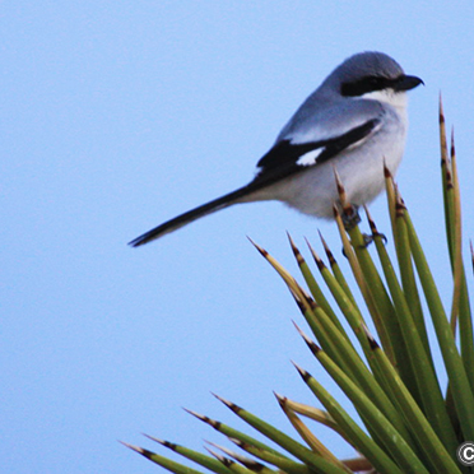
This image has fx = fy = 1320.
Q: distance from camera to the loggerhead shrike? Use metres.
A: 0.778 m.
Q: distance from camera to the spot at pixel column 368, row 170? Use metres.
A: 0.780 m.
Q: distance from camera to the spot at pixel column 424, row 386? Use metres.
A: 0.510 m.
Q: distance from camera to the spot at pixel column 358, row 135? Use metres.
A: 0.784 m.
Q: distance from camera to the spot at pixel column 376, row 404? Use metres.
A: 0.505 m.
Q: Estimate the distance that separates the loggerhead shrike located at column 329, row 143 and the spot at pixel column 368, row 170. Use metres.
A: 0.028 m.
